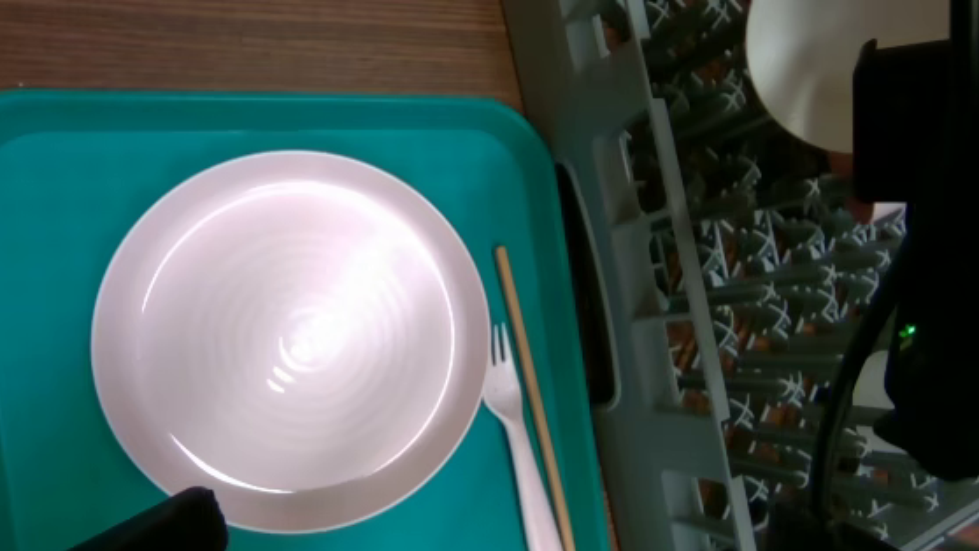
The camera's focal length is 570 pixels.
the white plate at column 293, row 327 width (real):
18.4cm.
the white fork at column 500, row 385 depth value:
33.0cm.
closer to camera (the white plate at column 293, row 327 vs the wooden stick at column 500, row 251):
The white plate.
